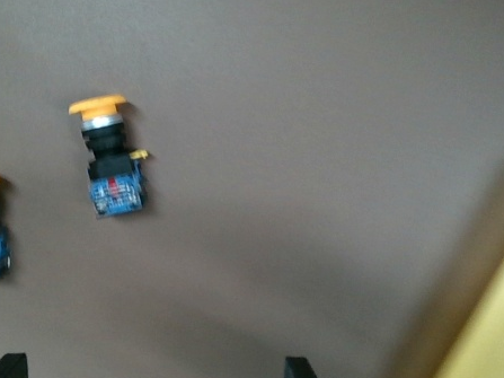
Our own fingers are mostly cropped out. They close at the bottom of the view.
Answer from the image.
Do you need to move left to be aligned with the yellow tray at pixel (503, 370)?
no
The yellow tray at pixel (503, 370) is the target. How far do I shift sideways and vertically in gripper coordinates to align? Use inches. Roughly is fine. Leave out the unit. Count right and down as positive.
10, 3
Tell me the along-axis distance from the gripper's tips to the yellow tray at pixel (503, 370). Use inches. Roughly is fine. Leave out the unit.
6
